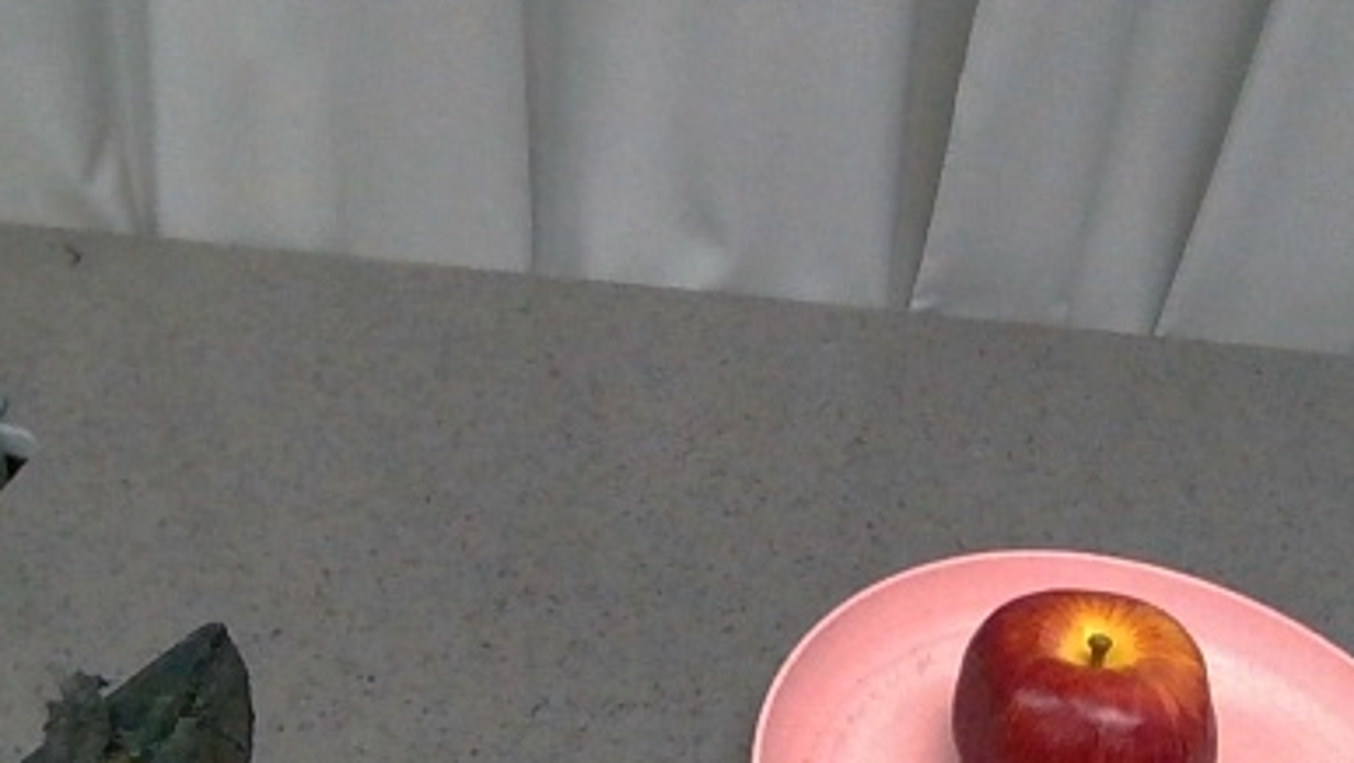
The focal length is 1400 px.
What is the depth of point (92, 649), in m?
0.501
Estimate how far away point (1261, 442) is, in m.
0.654
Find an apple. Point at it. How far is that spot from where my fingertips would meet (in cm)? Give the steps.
Where the fingertips would meet: at (829, 669), depth ~ 10.2 cm
Apple: at (1082, 691), depth ~ 39.4 cm
Forward = object depth - fingertip depth = 39.4 - 10.2 = 29.2 cm
Right of the fingertips ~ 10.1 cm
Down from the fingertips ~ 5.9 cm
Straight-line distance = sqrt(forward**2 + right**2 + down**2) = sqrt(29.2**2 + 10.1**2 + 5.9**2) = 31.5 cm
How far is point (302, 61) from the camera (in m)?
0.712
